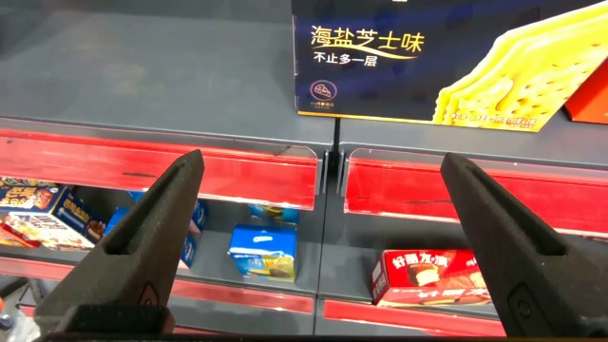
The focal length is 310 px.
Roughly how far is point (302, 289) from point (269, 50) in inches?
16.25

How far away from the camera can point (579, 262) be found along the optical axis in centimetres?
7.4

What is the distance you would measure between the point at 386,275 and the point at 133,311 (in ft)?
1.425

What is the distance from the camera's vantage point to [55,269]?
0.569 metres

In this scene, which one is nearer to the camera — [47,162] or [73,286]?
[73,286]

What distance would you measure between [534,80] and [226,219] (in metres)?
0.528

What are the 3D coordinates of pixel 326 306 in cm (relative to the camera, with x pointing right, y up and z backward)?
(4.1, -23.0, -52.4)

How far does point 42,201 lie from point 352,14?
0.549 metres

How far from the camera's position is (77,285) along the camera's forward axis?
0.216ft

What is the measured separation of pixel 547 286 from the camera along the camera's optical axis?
69mm

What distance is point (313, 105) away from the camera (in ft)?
0.683

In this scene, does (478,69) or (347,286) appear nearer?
(478,69)

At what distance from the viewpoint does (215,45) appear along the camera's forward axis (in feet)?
0.862

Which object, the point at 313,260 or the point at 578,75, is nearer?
the point at 578,75

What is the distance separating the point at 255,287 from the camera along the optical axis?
1.770 ft

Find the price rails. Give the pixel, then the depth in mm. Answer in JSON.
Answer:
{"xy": [237, 176], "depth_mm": 215}

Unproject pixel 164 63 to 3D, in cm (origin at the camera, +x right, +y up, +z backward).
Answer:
(-11.2, 8.8, -25.0)

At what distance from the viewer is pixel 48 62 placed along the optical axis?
0.254 metres
